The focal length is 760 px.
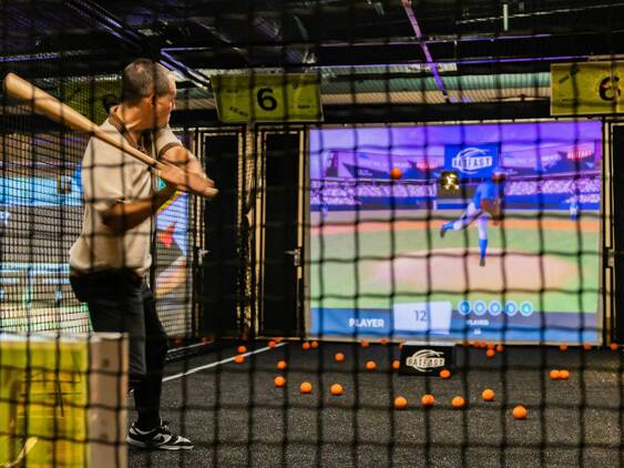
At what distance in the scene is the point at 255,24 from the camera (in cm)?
551

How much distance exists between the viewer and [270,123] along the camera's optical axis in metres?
6.99

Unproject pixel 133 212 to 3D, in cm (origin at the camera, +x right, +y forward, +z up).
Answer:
(-52, 220, 6)

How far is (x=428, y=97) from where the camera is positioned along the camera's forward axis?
24.7 ft

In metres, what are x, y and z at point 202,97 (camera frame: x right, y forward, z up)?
(-1.10, 7.64, 1.38)

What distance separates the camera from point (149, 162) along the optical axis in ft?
7.17

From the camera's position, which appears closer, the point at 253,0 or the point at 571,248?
the point at 253,0

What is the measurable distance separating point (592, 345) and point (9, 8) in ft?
17.4

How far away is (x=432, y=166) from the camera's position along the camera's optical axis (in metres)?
7.12

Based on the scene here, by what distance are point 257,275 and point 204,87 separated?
2.25 metres

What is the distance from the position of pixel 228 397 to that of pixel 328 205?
3.42m

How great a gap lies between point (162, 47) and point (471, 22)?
2578mm

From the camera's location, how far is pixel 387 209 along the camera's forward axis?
7276 mm

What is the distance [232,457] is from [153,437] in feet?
1.05

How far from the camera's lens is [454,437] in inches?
122

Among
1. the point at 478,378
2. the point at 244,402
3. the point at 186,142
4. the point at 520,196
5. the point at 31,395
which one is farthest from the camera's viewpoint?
the point at 520,196

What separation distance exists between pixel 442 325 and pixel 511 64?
2.48m

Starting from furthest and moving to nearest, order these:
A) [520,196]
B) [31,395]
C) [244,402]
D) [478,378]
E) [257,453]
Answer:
[520,196]
[478,378]
[244,402]
[257,453]
[31,395]

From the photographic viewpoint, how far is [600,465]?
8.73 feet

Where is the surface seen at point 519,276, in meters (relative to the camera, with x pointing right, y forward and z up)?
(1.92, 6.98, -0.40)

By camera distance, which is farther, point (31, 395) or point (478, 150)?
point (478, 150)

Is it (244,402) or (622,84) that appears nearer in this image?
(244,402)

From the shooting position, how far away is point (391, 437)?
3.08 m
